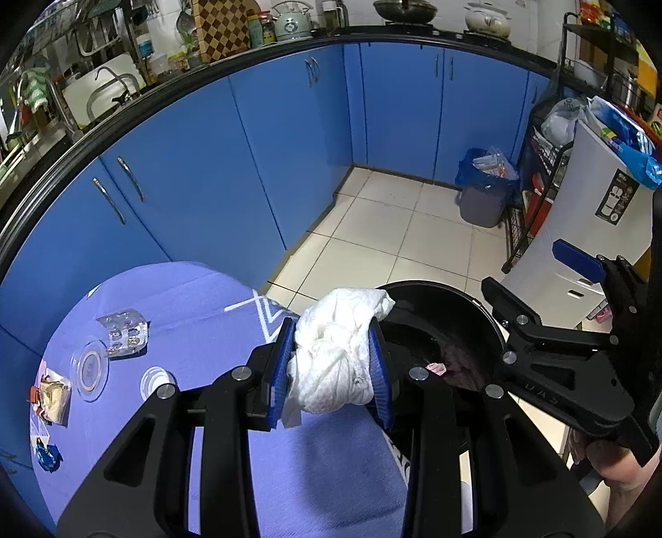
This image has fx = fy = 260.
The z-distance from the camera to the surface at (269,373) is 3 in.
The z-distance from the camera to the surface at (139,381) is 7 in.
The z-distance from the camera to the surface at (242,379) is 3 in.
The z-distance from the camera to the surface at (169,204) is 18 in.
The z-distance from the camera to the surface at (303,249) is 42 in.
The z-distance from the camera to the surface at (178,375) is 8 in.
